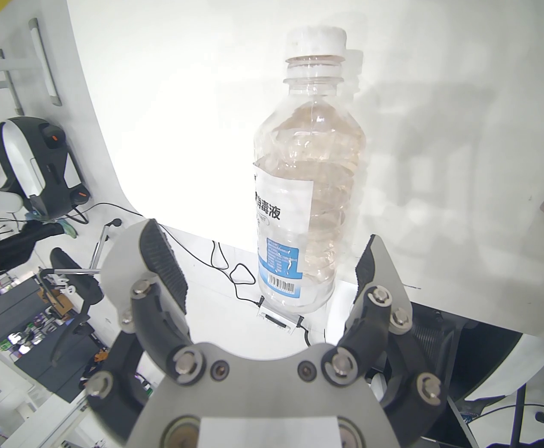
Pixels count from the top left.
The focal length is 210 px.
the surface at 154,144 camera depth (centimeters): 21.7
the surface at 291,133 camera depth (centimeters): 9.7
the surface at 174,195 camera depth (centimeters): 24.5
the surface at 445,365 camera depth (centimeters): 56.1
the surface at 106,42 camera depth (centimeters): 17.8
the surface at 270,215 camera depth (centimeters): 11.6
